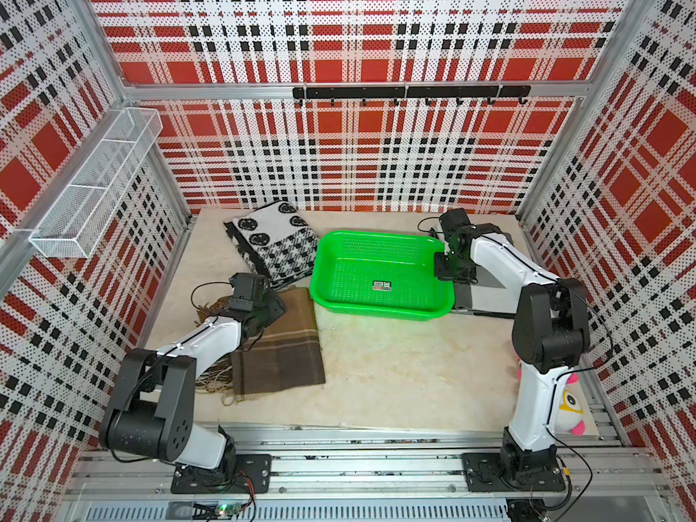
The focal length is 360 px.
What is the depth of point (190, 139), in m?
1.04
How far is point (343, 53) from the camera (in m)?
0.86
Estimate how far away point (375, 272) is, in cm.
108.5
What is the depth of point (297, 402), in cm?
85.3
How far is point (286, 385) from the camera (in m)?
0.85
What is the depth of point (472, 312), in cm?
98.7
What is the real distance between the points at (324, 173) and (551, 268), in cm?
78.3
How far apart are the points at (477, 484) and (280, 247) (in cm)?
76.4
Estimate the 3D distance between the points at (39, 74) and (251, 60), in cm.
42.3
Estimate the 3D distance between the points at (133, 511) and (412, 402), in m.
0.62
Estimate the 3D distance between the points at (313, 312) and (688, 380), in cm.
80.8
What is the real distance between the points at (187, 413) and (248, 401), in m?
0.39
